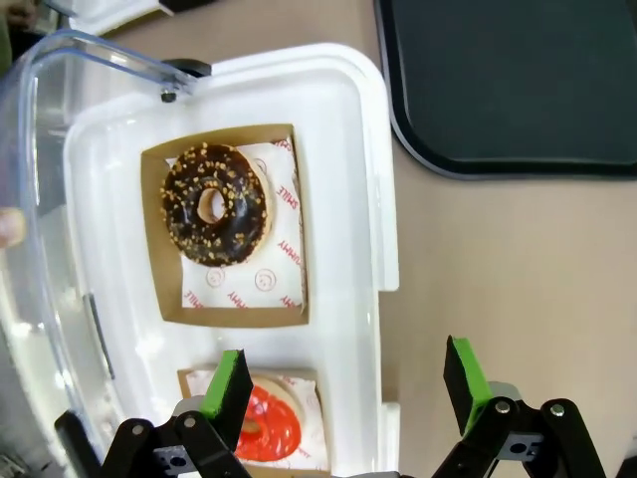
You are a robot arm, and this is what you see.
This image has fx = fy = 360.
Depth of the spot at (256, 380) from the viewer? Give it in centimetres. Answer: 29 cm
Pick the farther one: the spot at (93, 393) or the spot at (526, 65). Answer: The spot at (93, 393)
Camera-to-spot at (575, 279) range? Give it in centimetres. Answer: 25 cm
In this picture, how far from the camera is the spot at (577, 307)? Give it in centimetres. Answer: 26 cm
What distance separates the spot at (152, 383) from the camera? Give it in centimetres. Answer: 34 cm
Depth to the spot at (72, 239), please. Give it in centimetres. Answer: 30 cm
